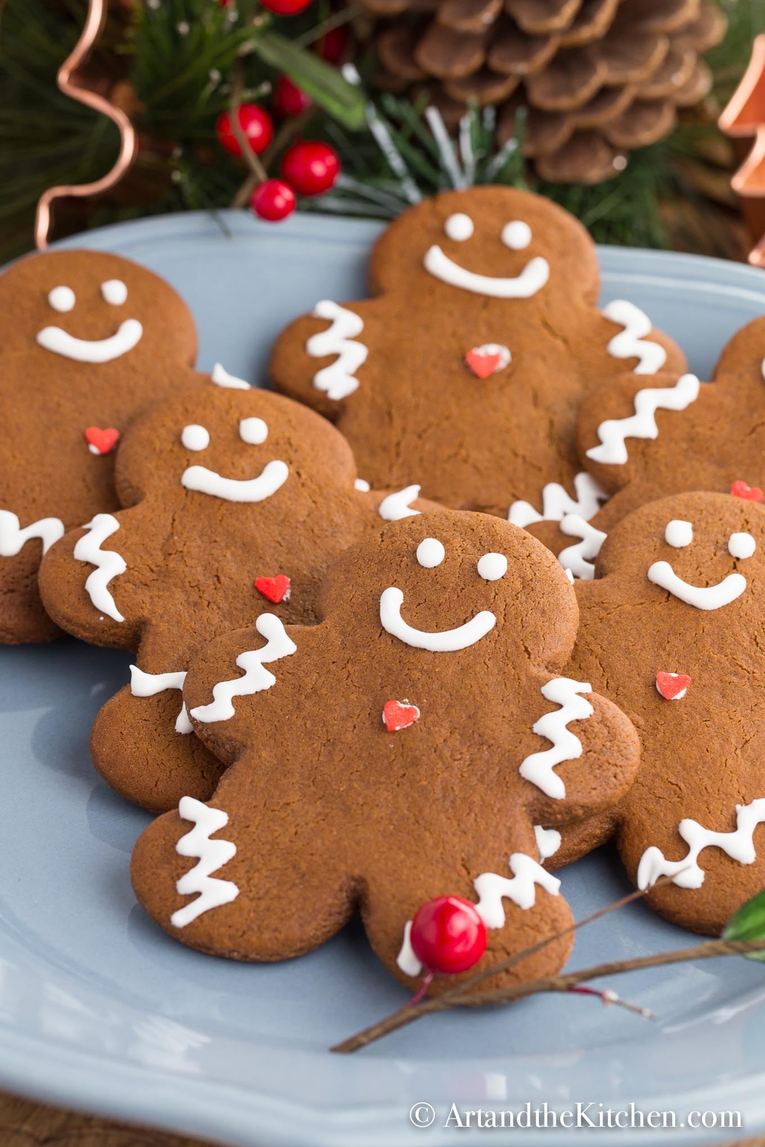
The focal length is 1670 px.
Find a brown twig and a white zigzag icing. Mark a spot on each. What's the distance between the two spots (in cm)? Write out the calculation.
Brown twig: pixel (527, 950), depth ≈ 27.4 cm
White zigzag icing: pixel (492, 901), depth ≈ 28.6 cm
Difference across the image ≈ 0.8 cm
Depth difference = 28.6 - 27.4 = 1.2 cm
Straight-line distance = sqrt(difference across the image^2 + depth difference^2) = sqrt(0.8^2 + 1.2^2) = 1.4 cm
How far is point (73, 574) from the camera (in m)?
0.338
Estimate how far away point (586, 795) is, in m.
0.295
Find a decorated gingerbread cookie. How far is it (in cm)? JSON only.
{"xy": [394, 756], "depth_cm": 30.2}
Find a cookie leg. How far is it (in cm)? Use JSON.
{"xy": [243, 876], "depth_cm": 29.5}
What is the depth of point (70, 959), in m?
0.295
